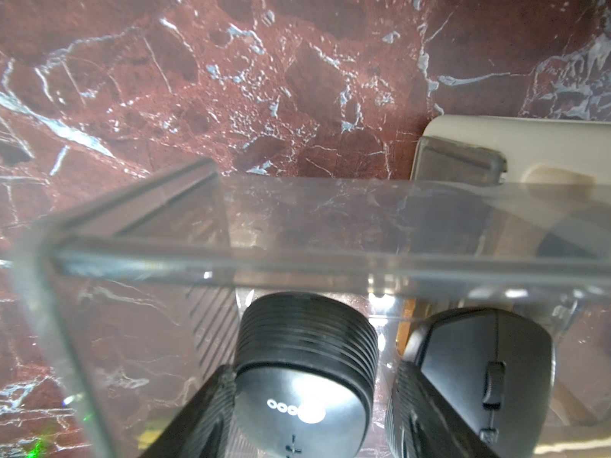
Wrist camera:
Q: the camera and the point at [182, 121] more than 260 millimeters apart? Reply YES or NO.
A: NO.
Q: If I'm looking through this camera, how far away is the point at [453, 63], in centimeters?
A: It's 15.0 centimeters away.
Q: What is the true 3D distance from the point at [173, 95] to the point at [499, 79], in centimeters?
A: It comes to 19.7 centimeters.
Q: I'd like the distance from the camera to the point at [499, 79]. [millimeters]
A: The point at [499, 79] sits about 155 millimeters away.
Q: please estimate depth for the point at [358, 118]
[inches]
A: Roughly 6.3 inches from the viewpoint.
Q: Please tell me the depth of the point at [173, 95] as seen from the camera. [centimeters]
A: Around 14.8 centimeters.
